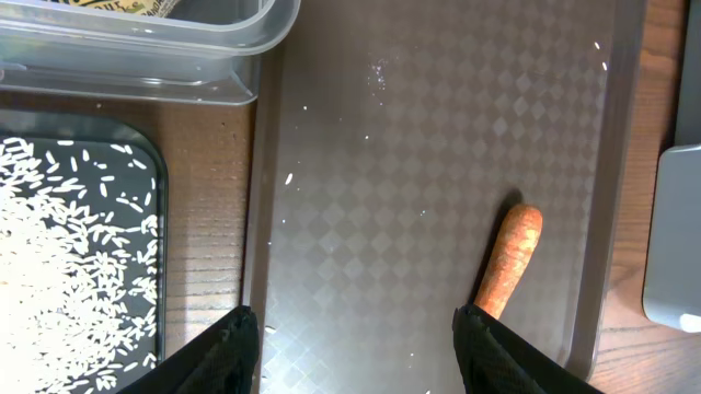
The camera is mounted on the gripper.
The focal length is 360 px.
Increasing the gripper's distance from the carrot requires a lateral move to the left.
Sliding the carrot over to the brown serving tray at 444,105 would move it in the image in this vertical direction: up.
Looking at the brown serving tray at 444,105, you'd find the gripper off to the left in this shot.
